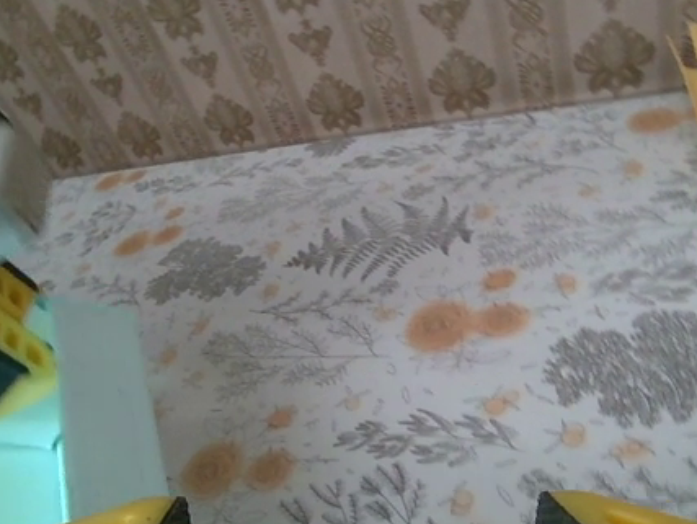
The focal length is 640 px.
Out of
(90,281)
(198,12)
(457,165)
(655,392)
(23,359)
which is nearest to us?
(23,359)

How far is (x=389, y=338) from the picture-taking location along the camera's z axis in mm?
434

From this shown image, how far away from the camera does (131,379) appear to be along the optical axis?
26.4 cm

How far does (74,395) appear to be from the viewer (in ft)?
0.781

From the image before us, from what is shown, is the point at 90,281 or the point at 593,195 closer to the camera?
the point at 593,195

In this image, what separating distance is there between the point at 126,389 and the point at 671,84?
1.774ft

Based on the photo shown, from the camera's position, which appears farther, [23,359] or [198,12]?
[198,12]

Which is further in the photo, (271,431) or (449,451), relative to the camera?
(271,431)

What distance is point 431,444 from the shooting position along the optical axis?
1.177 feet

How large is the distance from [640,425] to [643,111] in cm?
31.7

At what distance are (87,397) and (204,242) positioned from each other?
0.377 metres

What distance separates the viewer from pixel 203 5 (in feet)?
2.200

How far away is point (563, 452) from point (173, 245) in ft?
1.403

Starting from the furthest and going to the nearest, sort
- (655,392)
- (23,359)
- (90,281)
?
(90,281), (655,392), (23,359)

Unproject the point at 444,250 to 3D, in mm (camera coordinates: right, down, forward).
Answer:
(73, -8, 486)

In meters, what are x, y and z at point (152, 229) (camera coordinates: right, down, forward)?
(-0.203, -0.034, 0.665)

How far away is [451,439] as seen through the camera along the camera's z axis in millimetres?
357

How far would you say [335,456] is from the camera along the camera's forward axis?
375 millimetres

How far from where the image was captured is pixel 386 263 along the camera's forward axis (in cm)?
49.7

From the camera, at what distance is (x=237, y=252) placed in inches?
22.77

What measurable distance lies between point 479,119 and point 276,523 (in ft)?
1.497

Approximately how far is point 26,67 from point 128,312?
0.651 metres

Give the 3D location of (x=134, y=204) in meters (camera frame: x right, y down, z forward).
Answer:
(-0.242, -0.064, 0.725)
